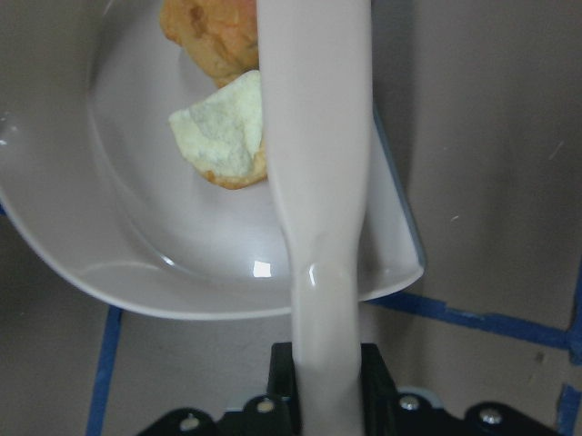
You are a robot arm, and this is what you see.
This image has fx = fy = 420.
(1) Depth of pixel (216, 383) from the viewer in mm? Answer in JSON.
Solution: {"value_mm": 242}
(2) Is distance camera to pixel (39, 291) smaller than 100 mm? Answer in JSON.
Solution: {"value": false}
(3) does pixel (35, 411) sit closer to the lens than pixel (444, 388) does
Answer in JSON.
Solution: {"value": false}
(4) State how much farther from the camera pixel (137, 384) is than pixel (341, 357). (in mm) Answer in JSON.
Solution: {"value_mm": 115}
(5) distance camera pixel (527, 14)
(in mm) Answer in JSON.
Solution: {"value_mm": 213}
